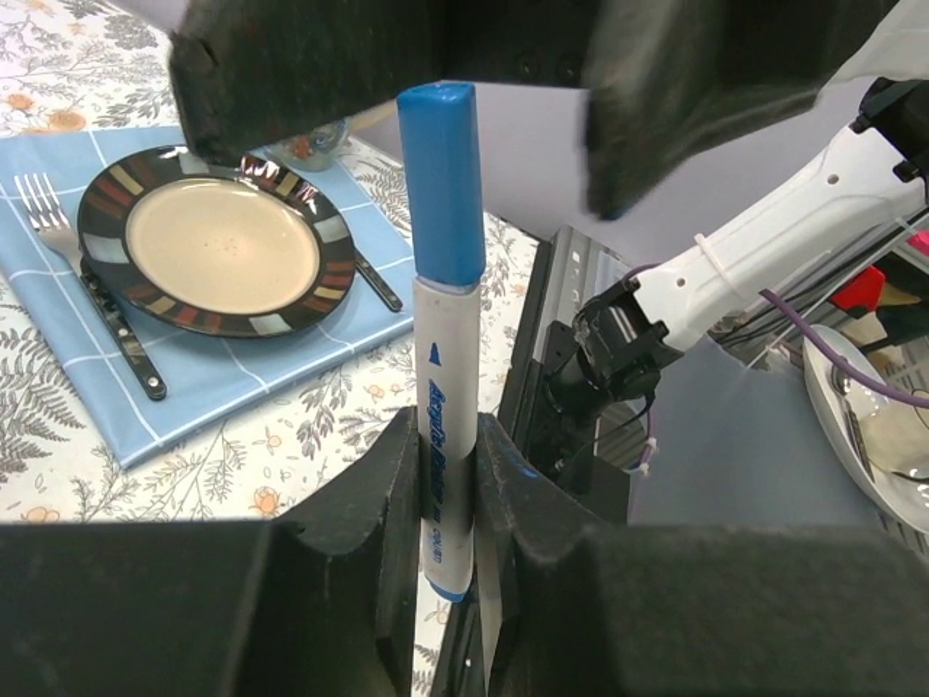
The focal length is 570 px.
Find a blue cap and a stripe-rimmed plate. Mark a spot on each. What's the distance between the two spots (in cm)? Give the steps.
Blue cap: at (437, 112), depth ≈ 8.1 cm
Stripe-rimmed plate: at (240, 250), depth ≈ 50.3 cm
Gap in the image plane ≈ 19.5 cm
Depth gap = 50.3 − 8.1 = 42.2 cm
Distance = √(gap in the image plane² + depth gap²) = √(19.5² + 42.2²) = 46.5 cm
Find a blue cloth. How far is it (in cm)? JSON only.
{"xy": [214, 376], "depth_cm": 43.1}
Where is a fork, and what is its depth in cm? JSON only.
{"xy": [50, 224], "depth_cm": 44.1}
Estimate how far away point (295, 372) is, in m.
0.450
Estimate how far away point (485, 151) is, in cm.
72.2
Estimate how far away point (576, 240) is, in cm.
77.3
